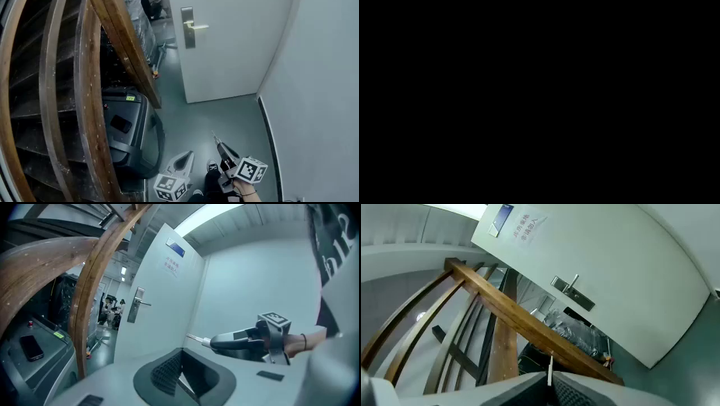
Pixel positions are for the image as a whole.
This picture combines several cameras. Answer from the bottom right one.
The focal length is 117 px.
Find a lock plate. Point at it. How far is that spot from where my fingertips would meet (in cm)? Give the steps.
Where the fingertips would meet: pixel (541, 372), depth ~ 10.7 cm
Lock plate: pixel (573, 291), depth ~ 80.7 cm
Forward = object depth - fingertip depth = 80.7 - 10.7 = 70.0 cm
Right of the fingertips ~ 17.5 cm
Down from the fingertips ~ -23.3 cm
Straight-line distance = sqrt(forward**2 + right**2 + down**2) = sqrt(70.0**2 + 17.5**2 + (-23.3)**2) = 75.8 cm
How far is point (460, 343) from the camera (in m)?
1.853
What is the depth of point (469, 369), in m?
1.627
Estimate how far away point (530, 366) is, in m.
1.327
